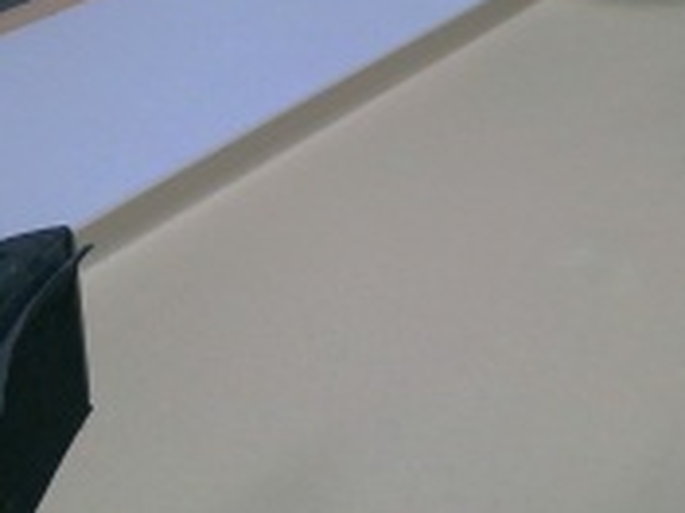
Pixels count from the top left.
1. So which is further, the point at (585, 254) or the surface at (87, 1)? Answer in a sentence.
Of the two, the point at (585, 254) and the surface at (87, 1), the farther is the surface at (87, 1).
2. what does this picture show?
a blurry close-up of a plain beige-grey surface with a pale blue area across the top left and a dark object at the left edge.
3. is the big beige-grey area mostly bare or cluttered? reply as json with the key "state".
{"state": "bare"}
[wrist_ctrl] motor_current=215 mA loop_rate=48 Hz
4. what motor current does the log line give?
the motor current is 215 mA.
